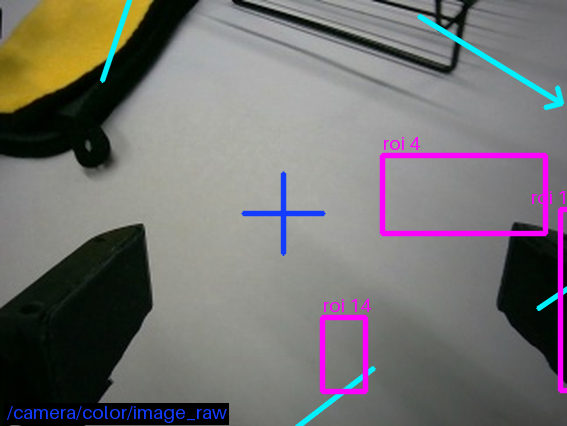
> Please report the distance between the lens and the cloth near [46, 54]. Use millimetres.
Somewhere near 296 mm.
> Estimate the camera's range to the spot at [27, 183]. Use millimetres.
Maybe 232 mm.
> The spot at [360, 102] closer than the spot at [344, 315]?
No
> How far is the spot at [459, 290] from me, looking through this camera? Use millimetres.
147 mm.
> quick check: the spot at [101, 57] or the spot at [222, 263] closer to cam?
The closer one is the spot at [222, 263].
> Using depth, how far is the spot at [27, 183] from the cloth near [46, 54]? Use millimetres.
roughly 125 mm
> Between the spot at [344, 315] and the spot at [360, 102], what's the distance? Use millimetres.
Close to 126 mm.
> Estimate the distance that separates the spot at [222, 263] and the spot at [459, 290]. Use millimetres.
Roughly 99 mm.
